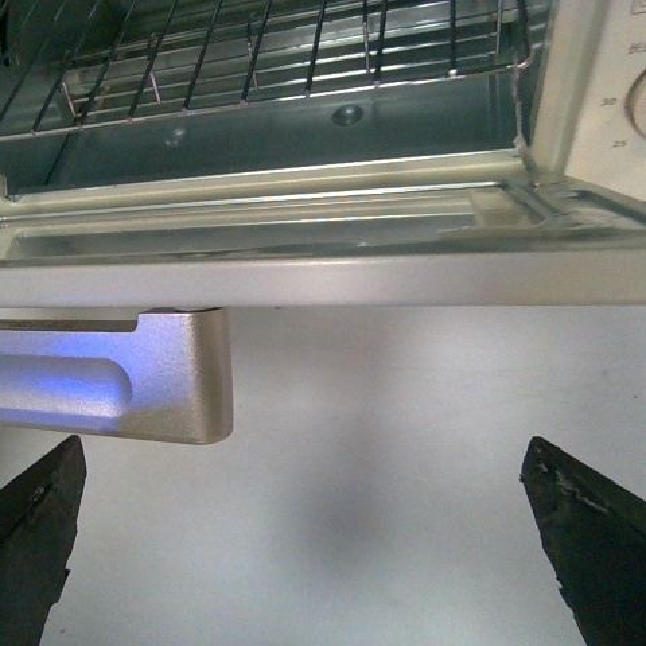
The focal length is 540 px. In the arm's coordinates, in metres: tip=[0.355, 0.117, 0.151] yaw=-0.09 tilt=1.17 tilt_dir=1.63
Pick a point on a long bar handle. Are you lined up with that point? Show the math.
Long bar handle: at (20, 378)
Spot straight below the gripper: (373, 573)
Gap right in the image ~ -0.066 m
Gap up in the image ~ 0.025 m
Image right, in the arm's axes = (cos(yaw), sin(yaw)) = (cos(-0.09), sin(-0.09)) = (0.996, -0.090)
Image up, in the arm's axes = (-sin(yaw), cos(yaw)) = (0.090, 0.996)
Move = gap right * image right + gap up * image up = -0.066 * (0.996, -0.090) + 0.025 * (0.090, 0.996) = (-0.063, 0.031) m
New position = tip + move = (0.355, 0.117) + (-0.063, 0.031) = (0.292, 0.148) m
Distance to move = sqrt((-0.063)**2 + 0.031**2) = 0.070 m
Lined up (within 0.02 m)? 0.070 >= 0.02, so no
